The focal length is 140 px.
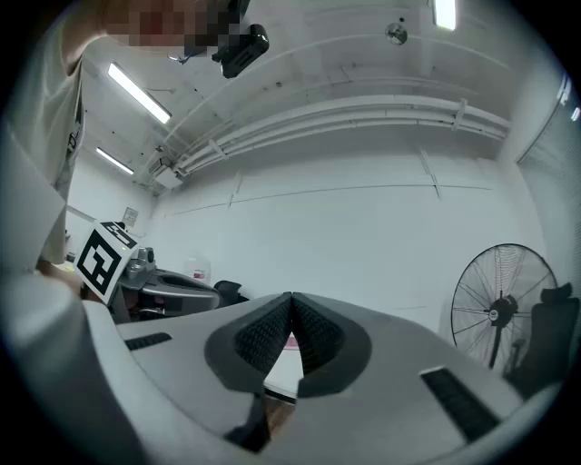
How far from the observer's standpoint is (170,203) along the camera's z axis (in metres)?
2.723

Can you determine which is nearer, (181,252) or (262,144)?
(262,144)

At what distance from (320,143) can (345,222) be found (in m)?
1.186

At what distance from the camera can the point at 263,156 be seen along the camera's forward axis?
193.9cm

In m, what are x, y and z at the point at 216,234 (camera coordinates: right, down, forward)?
(-1.005, 0.077, 1.702)

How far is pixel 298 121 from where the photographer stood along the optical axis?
124.9 cm

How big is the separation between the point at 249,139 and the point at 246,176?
1.858 feet

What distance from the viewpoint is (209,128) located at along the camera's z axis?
1920 millimetres

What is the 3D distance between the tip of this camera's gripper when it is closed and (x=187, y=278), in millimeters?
171

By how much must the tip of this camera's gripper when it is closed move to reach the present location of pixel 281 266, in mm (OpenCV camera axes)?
(-84, 299, 1149)

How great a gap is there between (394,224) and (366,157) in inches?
32.72

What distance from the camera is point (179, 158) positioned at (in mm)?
2099

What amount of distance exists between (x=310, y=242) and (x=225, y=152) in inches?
64.48

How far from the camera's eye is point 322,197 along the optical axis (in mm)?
1348

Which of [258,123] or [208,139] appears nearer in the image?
[258,123]

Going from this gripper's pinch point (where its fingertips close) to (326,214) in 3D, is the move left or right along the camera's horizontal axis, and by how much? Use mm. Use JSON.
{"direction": "right", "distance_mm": 336}

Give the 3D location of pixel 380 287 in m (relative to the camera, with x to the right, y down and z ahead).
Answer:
(0.697, 0.457, 0.915)

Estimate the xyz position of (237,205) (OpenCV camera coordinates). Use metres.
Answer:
(-0.718, -0.309, 1.734)

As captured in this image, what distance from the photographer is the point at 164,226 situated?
246.0 cm

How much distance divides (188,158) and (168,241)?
1.653 metres

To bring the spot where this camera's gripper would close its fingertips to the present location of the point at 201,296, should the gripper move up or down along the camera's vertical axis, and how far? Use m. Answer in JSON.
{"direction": "down", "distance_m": 0.032}

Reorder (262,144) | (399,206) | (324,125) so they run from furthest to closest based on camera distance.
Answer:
(262,144), (324,125), (399,206)

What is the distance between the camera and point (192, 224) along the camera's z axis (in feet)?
6.597

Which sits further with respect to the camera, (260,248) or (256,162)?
(256,162)

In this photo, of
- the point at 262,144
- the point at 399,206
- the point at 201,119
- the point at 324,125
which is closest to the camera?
the point at 399,206

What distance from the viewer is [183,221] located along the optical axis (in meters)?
2.161

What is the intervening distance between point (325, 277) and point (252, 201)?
121.5cm
